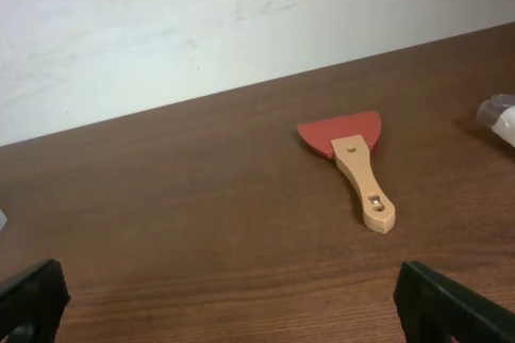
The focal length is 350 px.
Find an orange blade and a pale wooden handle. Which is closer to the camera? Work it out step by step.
Orange blade: pixel (361, 124), depth ≈ 42.6 cm
Pale wooden handle: pixel (351, 150), depth ≈ 37.3 cm
Depths: 37.3 < 42.6
Closer to the camera: pale wooden handle
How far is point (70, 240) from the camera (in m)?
0.392
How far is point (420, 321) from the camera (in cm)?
8.3
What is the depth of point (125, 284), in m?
0.318
